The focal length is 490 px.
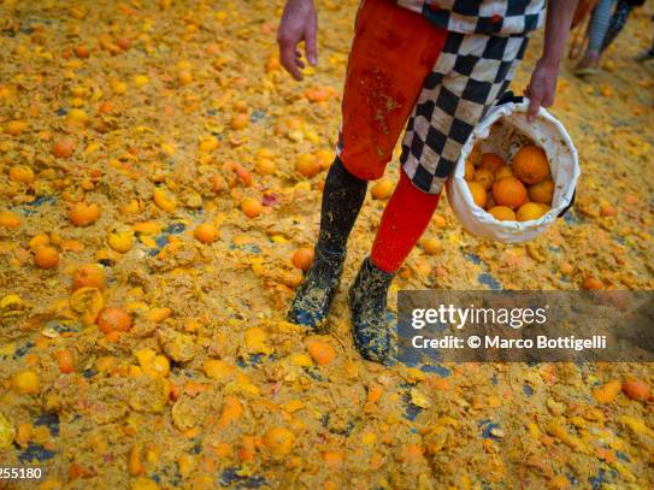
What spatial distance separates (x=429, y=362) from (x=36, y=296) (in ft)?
5.15

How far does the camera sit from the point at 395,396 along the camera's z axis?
72.5 inches

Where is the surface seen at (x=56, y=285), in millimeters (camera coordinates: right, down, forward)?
(-1062, 160, 1928)

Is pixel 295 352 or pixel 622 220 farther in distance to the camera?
pixel 622 220

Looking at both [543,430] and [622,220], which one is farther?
[622,220]

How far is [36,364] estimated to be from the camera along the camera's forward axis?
165cm

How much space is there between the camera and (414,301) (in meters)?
2.29

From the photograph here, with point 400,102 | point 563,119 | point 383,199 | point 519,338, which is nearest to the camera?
point 400,102

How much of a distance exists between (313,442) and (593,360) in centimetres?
137

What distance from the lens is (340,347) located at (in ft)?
6.46

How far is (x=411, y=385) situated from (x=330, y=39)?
3.23m

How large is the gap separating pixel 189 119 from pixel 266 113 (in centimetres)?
50

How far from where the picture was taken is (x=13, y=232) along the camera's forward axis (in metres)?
2.06

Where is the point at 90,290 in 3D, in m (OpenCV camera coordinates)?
(-0.89, 0.17, 1.86)

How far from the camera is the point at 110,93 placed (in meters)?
2.98

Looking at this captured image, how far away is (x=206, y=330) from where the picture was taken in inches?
73.8

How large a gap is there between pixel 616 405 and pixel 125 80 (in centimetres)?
321

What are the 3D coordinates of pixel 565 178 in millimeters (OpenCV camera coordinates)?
(739, -205, 1511)

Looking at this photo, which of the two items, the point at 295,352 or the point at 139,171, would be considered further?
the point at 139,171

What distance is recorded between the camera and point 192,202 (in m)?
2.43

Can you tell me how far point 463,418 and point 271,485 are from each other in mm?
747

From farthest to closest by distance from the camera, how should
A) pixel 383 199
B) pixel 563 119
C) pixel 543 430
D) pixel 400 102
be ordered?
1. pixel 563 119
2. pixel 383 199
3. pixel 543 430
4. pixel 400 102

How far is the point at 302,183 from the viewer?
8.77ft
